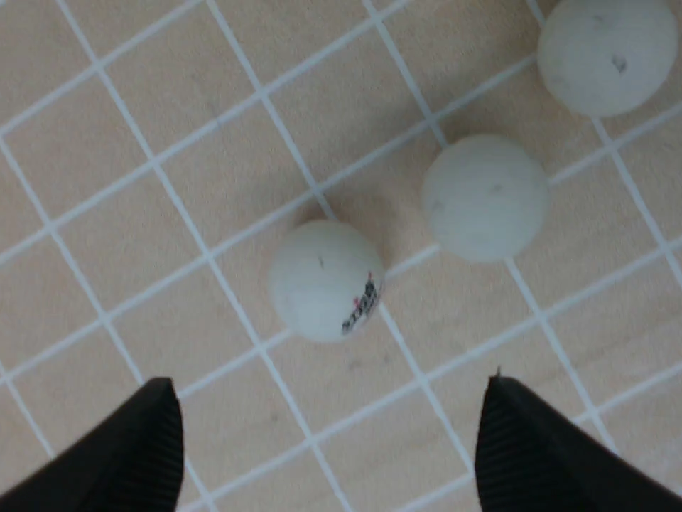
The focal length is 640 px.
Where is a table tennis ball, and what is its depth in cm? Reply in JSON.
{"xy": [327, 272], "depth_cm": 20.0}
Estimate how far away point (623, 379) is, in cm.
23.1
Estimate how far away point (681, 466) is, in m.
0.23
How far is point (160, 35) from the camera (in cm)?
23.6
